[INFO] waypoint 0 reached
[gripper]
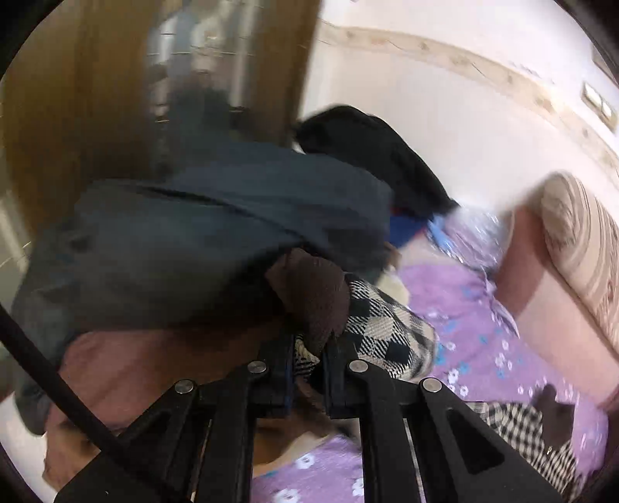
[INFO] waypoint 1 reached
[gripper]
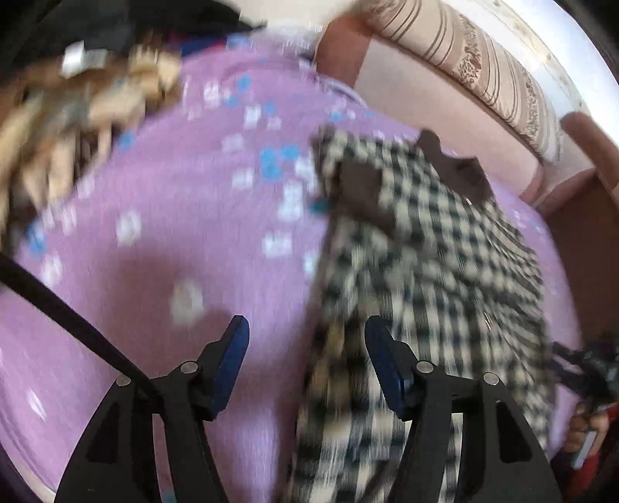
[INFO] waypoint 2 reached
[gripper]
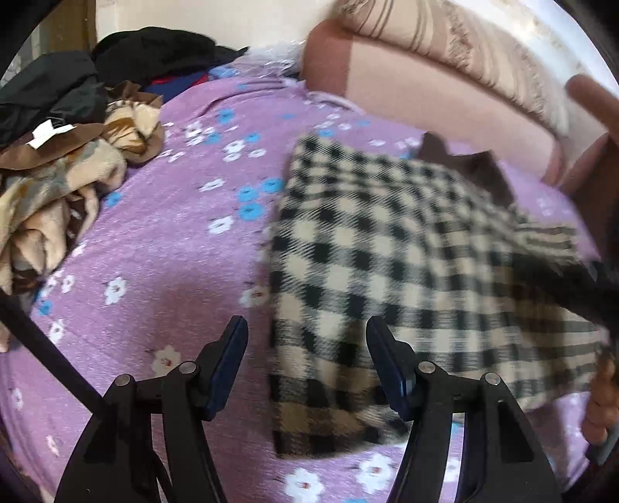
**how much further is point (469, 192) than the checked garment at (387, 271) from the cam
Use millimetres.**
About 70 millimetres.

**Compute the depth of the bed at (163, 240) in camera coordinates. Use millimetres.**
About 177 millimetres.

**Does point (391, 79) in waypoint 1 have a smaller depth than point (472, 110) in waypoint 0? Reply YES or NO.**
YES.

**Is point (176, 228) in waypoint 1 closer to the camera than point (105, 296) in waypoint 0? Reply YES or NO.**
NO.

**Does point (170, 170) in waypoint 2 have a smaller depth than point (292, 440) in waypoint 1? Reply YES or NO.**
NO.

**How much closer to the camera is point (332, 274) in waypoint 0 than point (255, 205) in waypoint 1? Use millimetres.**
81 millimetres.

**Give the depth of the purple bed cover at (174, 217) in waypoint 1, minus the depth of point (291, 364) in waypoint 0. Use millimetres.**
86 millimetres.

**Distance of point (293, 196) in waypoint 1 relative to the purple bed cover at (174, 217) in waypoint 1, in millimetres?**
About 105 millimetres.

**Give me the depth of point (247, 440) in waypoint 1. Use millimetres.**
About 105 millimetres.

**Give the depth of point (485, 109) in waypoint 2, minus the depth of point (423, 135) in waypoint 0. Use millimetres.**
-304 millimetres.

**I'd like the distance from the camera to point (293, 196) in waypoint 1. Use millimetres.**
About 209 millimetres.

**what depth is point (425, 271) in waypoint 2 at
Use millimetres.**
About 162 millimetres.

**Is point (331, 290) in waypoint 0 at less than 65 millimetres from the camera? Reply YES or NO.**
NO.

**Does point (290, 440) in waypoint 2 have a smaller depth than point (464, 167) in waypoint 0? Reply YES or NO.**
YES.

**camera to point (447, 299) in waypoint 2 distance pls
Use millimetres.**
About 154 millimetres.

